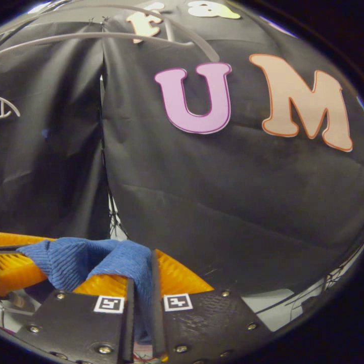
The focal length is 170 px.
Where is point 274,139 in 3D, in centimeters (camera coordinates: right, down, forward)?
(27.8, -13.6, 40.2)

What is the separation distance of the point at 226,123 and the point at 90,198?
666 mm

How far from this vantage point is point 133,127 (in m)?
0.615

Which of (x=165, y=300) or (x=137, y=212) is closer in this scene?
(x=165, y=300)

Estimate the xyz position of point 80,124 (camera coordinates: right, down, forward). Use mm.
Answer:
(-415, -292, 549)

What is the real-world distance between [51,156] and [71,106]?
25.9 cm

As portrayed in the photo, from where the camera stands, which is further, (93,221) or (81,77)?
(93,221)

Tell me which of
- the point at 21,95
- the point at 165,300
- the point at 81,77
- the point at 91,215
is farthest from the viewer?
the point at 91,215

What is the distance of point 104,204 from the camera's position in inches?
29.42

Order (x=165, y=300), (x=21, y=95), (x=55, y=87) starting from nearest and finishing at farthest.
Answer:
1. (x=165, y=300)
2. (x=21, y=95)
3. (x=55, y=87)

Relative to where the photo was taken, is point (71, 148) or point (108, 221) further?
point (108, 221)

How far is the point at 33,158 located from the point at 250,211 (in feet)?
2.667

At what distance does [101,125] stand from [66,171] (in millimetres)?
298

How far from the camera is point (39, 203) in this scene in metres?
0.460

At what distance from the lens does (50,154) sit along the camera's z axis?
463 mm

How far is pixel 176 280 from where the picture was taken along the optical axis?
8.9 centimetres

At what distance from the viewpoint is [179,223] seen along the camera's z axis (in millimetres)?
655

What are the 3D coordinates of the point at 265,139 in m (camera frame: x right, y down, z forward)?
(0.256, -0.137, 0.417)

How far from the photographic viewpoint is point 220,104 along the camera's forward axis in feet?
1.437

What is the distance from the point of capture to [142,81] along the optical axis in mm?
526

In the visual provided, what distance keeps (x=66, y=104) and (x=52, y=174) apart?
0.344m

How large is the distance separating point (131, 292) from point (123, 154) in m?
0.669

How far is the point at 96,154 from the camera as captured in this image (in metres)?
0.657
